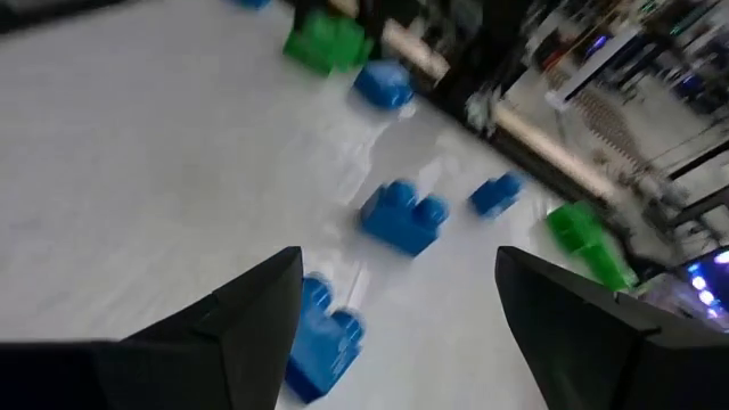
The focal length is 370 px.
In gripper-forward terms, how far away is the small blue two-stud plastic brick near (494, 197) from the tips? (in cm) Round it. 31
Sideways distance, fingertips to the small blue two-stud plastic brick near (494, 197)? (in cm) Round it. Count right as positive. 14
Along the approach direction, how far is the blue block near (401, 222) past the fingertips? (in cm) Round it. 20
How far is the blue block near (401, 222) displaced sideways from the gripper fingers? (in cm) Round it. Positive means right. 2
